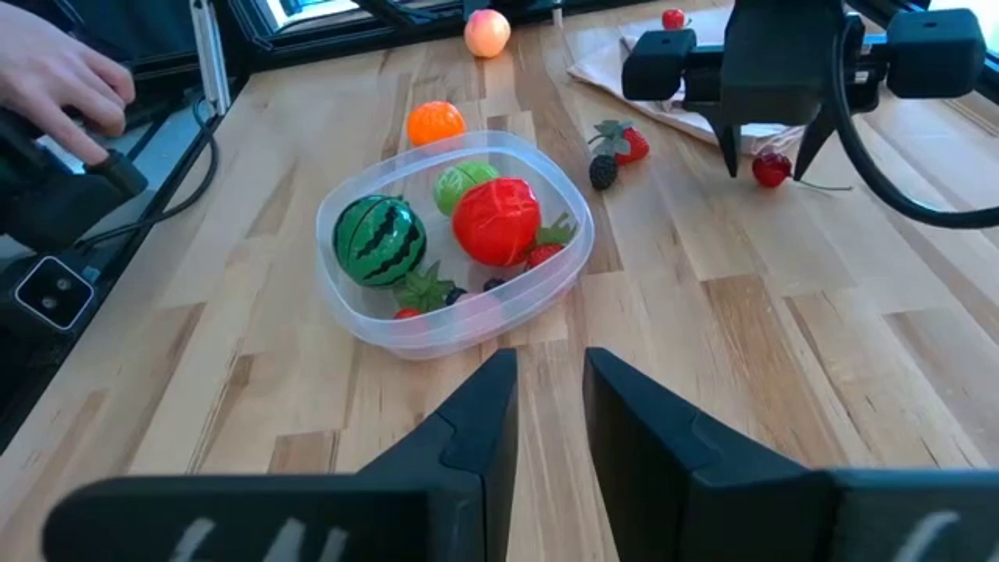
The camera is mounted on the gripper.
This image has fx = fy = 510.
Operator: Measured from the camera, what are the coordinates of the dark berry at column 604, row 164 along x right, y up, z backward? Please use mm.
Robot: (72, 91, -385)
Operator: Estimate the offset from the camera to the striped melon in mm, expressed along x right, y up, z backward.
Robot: (-78, 30, -304)
